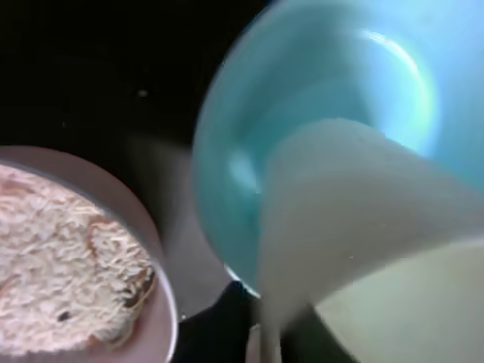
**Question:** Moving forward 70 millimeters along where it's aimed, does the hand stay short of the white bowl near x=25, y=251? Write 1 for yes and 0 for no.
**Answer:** 0

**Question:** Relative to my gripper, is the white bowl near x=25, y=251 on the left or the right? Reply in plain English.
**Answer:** To line up with the white bowl near x=25, y=251, the gripper must shift left.

